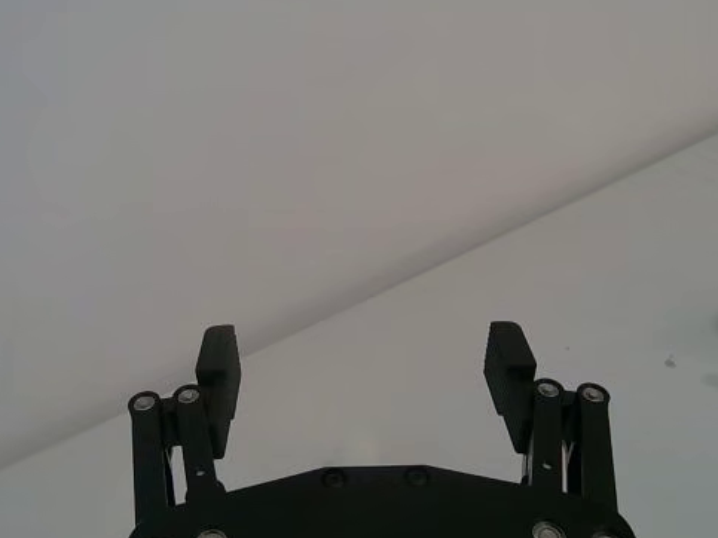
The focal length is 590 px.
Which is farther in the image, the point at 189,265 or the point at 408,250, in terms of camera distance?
the point at 408,250

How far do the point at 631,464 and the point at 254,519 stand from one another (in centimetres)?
23.5

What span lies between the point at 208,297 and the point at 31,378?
4.61 inches

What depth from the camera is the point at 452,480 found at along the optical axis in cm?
10.0

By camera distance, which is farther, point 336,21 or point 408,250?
point 408,250

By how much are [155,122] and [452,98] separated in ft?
0.698

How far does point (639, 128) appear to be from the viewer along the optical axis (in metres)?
0.541

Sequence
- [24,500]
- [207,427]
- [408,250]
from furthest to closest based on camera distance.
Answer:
[408,250]
[24,500]
[207,427]

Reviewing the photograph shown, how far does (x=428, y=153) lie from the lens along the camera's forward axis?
17.35 inches

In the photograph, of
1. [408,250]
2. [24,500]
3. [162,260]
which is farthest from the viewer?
[408,250]

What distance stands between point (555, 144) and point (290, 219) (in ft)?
0.799

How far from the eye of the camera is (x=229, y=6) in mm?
330

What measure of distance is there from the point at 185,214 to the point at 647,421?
0.929 ft

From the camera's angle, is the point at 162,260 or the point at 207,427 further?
the point at 162,260

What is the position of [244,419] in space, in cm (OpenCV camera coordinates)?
(-6.4, 8.5, 32.6)

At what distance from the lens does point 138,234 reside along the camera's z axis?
0.350 m

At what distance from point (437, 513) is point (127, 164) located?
0.295 m

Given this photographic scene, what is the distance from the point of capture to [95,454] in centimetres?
31.5

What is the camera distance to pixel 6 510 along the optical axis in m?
0.287

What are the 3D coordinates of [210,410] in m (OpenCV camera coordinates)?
(-0.036, 0.034, 0.139)

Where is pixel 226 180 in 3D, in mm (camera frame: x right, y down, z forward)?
(-84, -56, 368)

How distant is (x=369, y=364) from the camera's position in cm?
35.3

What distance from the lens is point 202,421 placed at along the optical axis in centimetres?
13.3
